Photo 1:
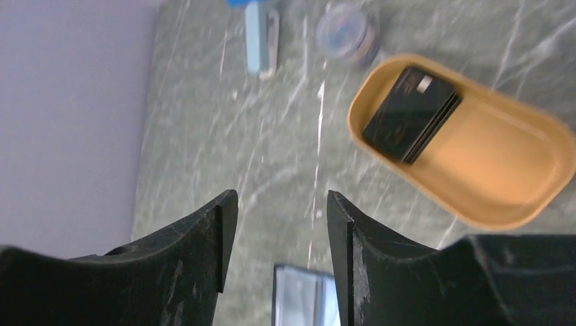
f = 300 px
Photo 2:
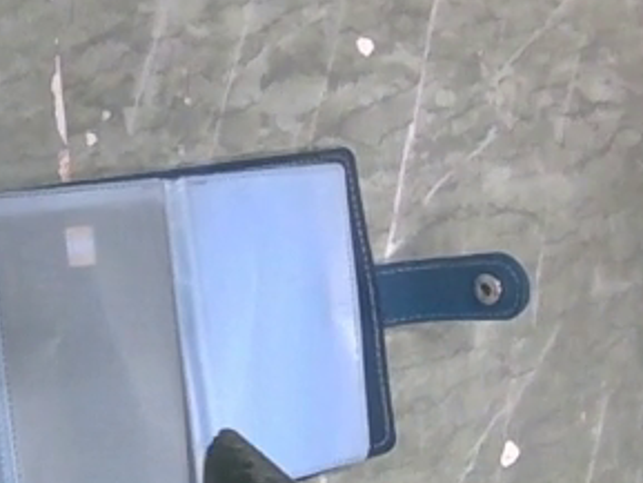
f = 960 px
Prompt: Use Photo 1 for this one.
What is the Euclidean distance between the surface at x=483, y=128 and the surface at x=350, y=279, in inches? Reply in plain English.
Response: The distance from the surface at x=483, y=128 to the surface at x=350, y=279 is 10.1 inches.

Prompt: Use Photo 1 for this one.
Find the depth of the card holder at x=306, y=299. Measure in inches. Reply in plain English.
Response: Measured from the camera, the card holder at x=306, y=299 is 14.5 inches away.

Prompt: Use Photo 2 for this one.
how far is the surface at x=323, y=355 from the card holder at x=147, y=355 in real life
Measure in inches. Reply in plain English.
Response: The distance from the card holder at x=147, y=355 to the surface at x=323, y=355 is 2.5 inches.

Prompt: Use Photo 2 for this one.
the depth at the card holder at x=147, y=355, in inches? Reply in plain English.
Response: The scene depth at the card holder at x=147, y=355 is 10.7 inches.

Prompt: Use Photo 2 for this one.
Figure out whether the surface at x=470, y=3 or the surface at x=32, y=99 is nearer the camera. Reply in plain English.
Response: In the depth comparison of the surface at x=32, y=99 and the surface at x=470, y=3, the closer one is the surface at x=32, y=99.

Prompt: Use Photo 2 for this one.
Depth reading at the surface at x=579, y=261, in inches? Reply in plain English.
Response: The scene depth at the surface at x=579, y=261 is 16.2 inches.

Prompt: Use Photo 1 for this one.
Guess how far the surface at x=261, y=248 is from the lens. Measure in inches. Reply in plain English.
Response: In camera coordinates, the surface at x=261, y=248 has a depth of 17.2 inches.

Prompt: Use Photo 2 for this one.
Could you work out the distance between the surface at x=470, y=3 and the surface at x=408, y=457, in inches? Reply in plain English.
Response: The straight-line distance between the surface at x=470, y=3 and the surface at x=408, y=457 is 6.6 inches.

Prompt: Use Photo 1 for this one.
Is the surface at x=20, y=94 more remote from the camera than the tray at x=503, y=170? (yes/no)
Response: Yes.

